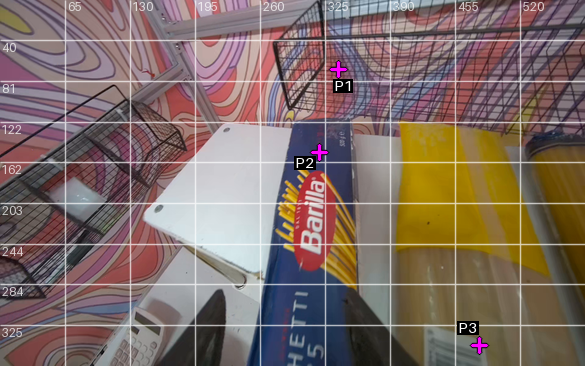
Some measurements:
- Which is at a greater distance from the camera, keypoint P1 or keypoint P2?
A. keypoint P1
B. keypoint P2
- A
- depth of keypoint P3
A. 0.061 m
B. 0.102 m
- B
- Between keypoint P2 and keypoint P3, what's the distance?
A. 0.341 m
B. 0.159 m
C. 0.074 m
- B
